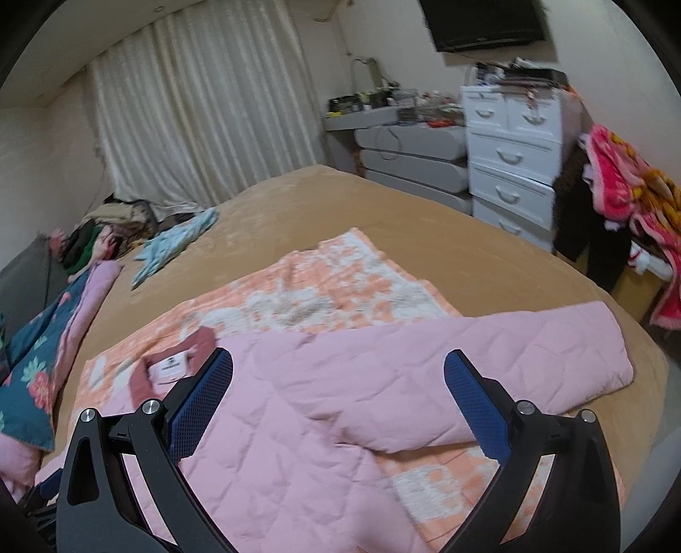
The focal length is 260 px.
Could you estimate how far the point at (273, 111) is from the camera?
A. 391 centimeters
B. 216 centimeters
B
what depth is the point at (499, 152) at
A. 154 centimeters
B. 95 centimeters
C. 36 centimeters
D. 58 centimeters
B
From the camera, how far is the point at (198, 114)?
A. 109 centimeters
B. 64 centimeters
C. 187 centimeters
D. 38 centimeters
C
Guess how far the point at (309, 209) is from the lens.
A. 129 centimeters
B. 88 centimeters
B
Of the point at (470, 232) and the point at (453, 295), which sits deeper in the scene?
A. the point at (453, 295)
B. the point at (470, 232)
B
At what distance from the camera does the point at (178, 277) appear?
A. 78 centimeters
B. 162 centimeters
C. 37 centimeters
A
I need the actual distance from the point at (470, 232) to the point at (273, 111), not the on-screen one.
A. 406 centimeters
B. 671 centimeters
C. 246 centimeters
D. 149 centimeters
C
